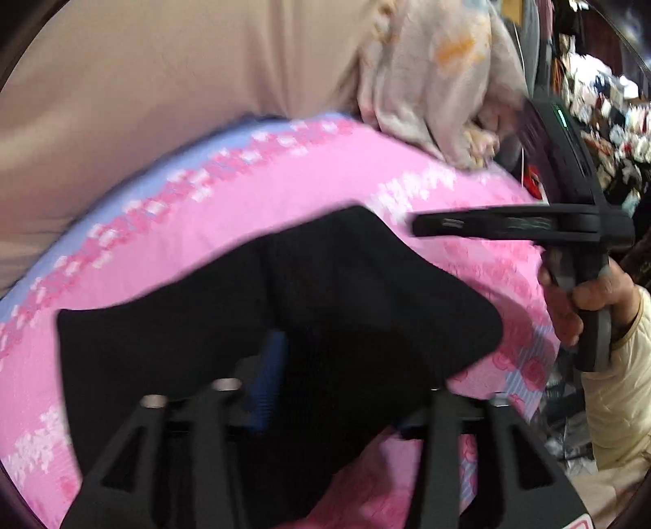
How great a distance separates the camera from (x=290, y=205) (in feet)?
1.000

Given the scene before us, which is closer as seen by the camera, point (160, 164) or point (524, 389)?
point (524, 389)

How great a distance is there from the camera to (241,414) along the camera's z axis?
0.218 feet

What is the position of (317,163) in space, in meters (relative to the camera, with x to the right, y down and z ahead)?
(-0.014, -0.175, 0.377)

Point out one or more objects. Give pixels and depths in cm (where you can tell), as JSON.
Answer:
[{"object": "beige drape", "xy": [163, 81]}, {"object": "pink flowered bedcover", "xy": [252, 212], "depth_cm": 30.0}, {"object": "crumpled pale flowered blanket", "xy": [431, 81], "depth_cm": 36.6}]

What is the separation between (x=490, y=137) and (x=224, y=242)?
577 mm

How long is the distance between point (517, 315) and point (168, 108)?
1.853 feet

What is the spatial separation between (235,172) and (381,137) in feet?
0.960

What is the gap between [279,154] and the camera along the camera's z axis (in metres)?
0.402

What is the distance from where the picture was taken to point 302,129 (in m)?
0.468

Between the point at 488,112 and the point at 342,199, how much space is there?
43.6cm

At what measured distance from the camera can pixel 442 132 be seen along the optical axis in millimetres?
413

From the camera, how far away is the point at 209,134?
428 mm

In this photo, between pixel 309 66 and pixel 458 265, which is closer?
pixel 458 265

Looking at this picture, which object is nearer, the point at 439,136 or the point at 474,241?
the point at 474,241

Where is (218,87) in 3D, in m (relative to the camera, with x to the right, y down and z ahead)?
(-0.195, -0.334, 0.332)

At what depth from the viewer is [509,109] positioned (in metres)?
0.344

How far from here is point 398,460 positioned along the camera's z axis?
0.427 ft
